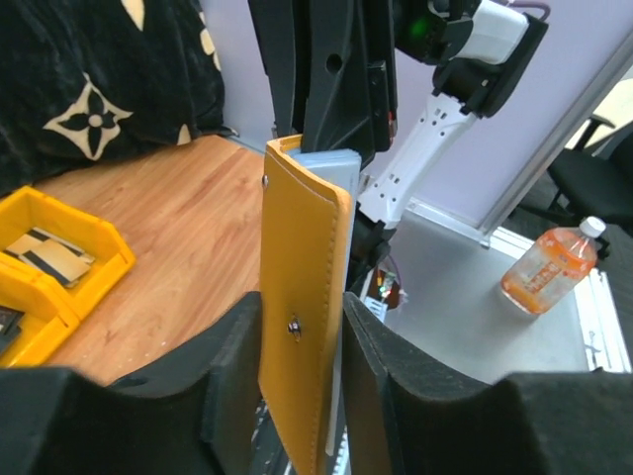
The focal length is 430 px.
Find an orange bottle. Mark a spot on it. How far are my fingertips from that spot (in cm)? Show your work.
Where the fingertips would meet: at (296, 295), depth: about 14.9 cm
Orange bottle: at (557, 262), depth: about 71.4 cm
Forward = object depth - fingertip depth = 71.4 - 14.9 = 56.5 cm
Right of the fingertips: about 43.7 cm
Down from the fingertips: about 1.6 cm
Straight-line distance = sqrt(forward^2 + right^2 + down^2) = sqrt(56.5^2 + 43.7^2 + 1.6^2) = 71.4 cm
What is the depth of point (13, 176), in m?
0.645
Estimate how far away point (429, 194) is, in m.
0.947
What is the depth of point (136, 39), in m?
0.700
